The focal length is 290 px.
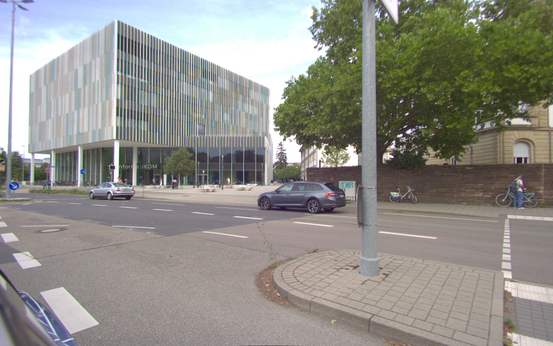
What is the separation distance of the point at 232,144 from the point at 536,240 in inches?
2193

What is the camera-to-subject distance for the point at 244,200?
23156 millimetres

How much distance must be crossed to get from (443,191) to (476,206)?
193cm

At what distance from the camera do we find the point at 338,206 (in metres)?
12.7

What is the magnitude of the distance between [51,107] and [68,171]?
588 inches

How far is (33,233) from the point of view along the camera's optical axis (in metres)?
8.14

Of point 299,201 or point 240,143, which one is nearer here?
point 299,201

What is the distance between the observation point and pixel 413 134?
19941 millimetres

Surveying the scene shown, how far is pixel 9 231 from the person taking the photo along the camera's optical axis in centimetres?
827

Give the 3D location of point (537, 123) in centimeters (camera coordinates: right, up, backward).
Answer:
(2386, 422, -2585)

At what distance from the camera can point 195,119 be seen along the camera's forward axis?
6286 cm

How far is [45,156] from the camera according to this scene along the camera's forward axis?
7636cm

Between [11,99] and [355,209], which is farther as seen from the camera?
[11,99]

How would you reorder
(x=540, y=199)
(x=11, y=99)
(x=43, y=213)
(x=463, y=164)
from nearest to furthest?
(x=43, y=213) → (x=540, y=199) → (x=11, y=99) → (x=463, y=164)

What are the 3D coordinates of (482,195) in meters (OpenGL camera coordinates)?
(11.88, -1.31, -16.24)

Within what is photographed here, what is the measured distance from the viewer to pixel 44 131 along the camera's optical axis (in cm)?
6736

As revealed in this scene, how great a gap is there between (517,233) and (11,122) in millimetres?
29176

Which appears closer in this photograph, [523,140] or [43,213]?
[43,213]

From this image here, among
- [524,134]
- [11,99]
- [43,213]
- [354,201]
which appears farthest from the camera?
[524,134]

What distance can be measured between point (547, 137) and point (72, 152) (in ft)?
266

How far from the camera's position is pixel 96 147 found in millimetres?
57296

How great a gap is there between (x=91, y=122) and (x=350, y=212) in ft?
182

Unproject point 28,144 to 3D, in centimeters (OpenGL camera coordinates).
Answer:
(-6284, 679, -7407)
